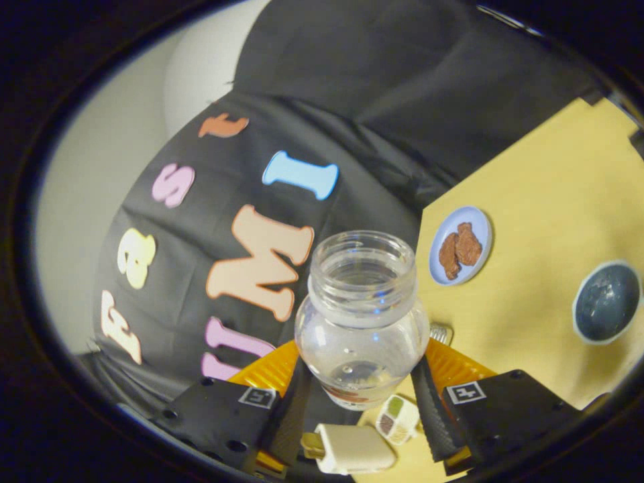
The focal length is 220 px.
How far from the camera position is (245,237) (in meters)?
0.761

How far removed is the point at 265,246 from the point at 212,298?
0.282 meters

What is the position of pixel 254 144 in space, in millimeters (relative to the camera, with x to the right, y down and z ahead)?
(-364, -556, 982)

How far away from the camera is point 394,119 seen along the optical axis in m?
0.876

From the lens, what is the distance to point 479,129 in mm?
641

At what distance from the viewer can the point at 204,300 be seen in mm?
666

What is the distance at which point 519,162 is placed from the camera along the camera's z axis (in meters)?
0.276

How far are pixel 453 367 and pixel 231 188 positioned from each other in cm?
96.0

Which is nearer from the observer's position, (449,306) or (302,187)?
(449,306)

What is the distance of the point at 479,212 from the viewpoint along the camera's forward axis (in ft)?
1.181

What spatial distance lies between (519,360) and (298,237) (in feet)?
2.392

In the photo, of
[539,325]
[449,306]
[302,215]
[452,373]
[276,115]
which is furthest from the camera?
[276,115]

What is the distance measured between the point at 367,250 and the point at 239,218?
0.781 meters

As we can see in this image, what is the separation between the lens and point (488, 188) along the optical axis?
14.56 inches

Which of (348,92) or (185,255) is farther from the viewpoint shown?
(348,92)

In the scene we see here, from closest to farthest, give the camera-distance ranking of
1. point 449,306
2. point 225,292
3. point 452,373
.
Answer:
point 452,373 → point 449,306 → point 225,292

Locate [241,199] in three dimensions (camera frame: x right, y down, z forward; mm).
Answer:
(-331, -191, 832)

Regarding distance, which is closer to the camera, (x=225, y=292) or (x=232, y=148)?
(x=225, y=292)

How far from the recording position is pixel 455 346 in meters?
0.296

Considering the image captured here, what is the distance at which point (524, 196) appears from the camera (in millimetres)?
254

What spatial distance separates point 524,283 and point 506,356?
0.128 m

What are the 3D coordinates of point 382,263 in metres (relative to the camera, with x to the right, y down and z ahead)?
(0.025, 0.011, 0.090)

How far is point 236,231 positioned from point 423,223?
665 millimetres
